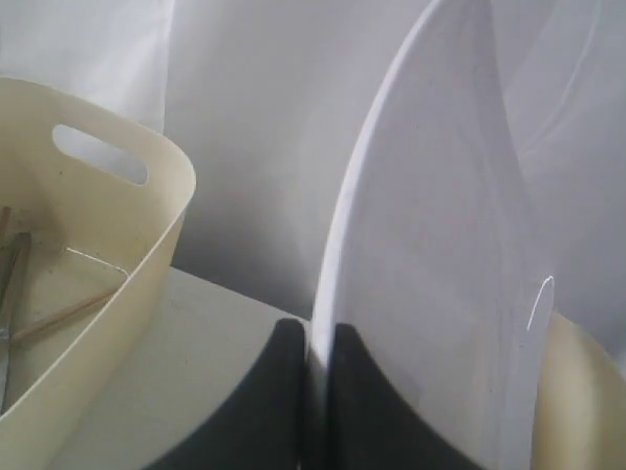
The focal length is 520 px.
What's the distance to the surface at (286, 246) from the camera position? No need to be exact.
50 centimetres

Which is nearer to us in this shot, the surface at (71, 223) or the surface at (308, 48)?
the surface at (308, 48)

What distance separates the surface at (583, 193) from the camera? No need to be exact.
41 centimetres

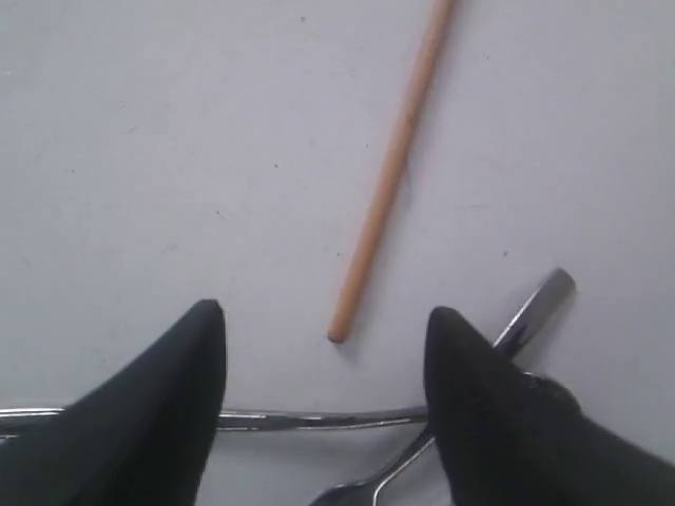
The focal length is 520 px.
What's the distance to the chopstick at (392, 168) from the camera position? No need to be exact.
19 centimetres

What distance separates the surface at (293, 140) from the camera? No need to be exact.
19 centimetres

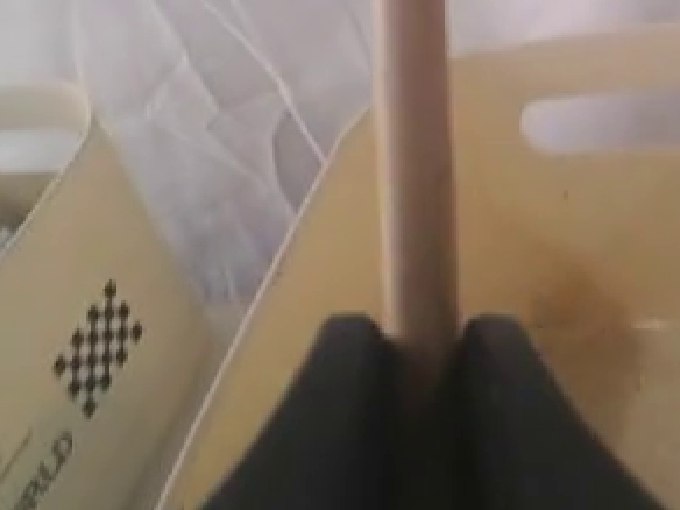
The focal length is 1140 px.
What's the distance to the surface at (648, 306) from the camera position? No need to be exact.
49 centimetres

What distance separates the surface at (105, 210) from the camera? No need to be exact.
50 centimetres

